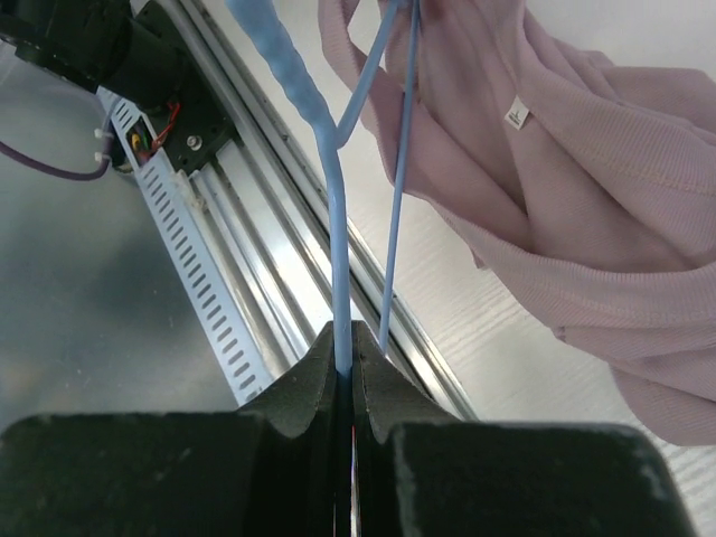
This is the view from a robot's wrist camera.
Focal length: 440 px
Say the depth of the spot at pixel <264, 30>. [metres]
0.075 m
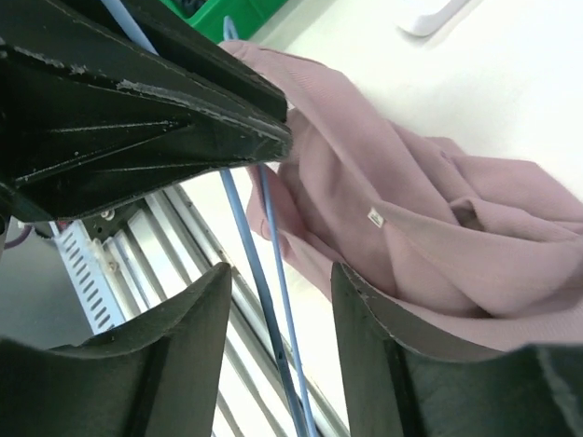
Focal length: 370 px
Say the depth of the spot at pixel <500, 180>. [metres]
0.216 m
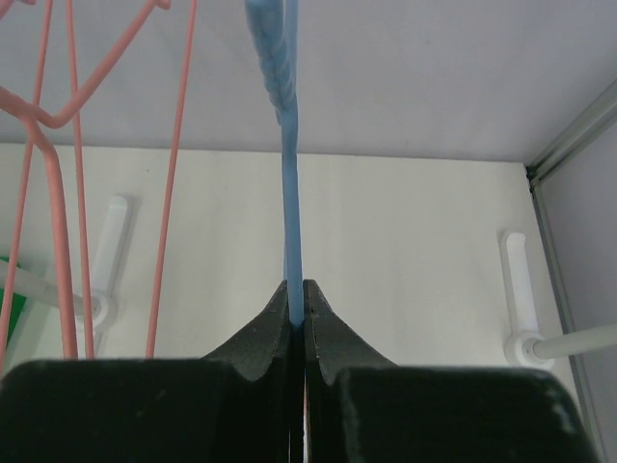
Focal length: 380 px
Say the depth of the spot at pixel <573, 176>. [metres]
0.609 m
